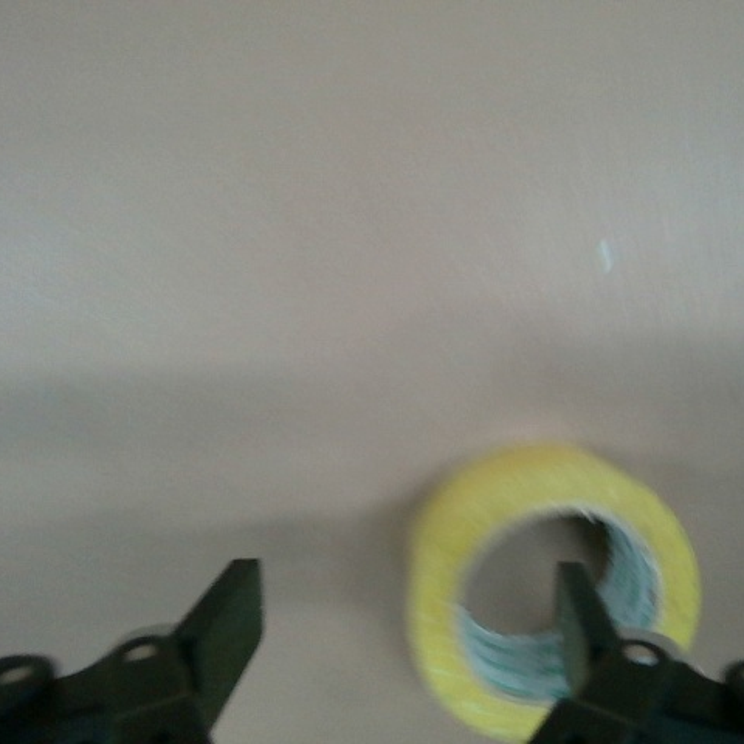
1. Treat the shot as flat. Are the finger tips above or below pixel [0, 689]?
above
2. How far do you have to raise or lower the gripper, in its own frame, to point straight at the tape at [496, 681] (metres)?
0.063 metres down
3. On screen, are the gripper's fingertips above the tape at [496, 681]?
yes
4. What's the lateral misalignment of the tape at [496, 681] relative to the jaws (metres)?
0.030 metres to the right
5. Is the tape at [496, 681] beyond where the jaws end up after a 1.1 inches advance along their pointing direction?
yes
